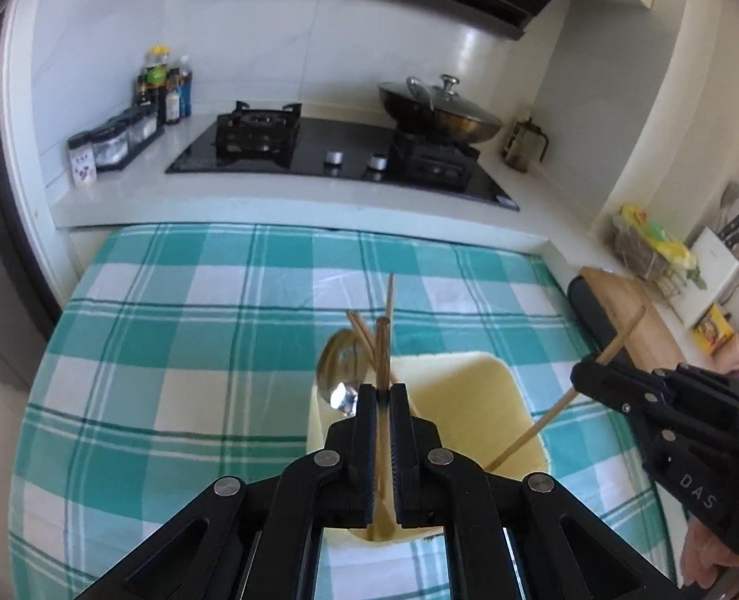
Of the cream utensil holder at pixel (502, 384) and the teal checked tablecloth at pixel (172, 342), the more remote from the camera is the teal checked tablecloth.
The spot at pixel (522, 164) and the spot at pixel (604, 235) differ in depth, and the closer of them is the spot at pixel (604, 235).
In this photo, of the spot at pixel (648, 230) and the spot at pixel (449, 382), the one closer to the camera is the spot at pixel (449, 382).
